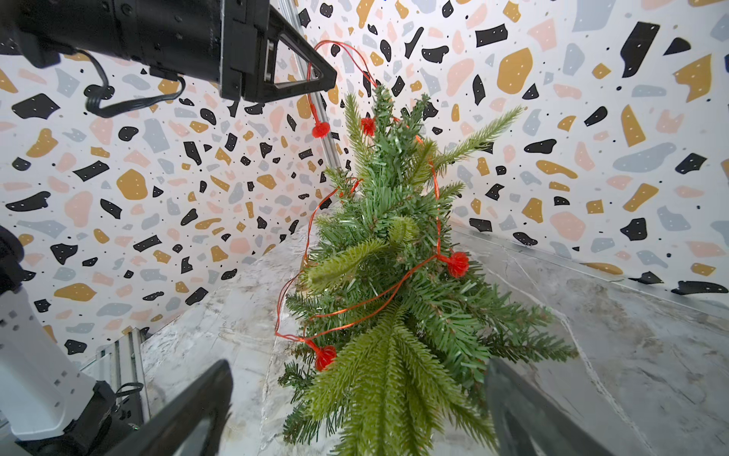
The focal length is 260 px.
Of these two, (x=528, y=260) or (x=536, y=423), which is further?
(x=528, y=260)

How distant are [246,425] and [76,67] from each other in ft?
2.339

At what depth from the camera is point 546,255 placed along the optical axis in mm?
546

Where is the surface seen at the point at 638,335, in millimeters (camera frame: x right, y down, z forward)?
(422, 153, 384)

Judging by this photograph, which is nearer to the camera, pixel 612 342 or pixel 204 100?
pixel 612 342

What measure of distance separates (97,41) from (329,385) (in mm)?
257

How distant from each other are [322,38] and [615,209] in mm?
756

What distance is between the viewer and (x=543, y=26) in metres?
0.392

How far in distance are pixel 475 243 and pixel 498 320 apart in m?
0.432

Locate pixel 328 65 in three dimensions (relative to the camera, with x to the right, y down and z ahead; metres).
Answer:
(-0.028, -0.138, 0.234)

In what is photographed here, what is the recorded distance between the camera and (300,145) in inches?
33.77

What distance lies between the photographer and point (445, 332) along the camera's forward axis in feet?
0.653

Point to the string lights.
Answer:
(457, 263)

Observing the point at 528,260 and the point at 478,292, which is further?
the point at 528,260

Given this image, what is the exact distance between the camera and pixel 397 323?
210mm

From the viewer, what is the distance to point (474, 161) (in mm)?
580

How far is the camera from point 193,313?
659 millimetres

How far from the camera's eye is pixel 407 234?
0.592ft
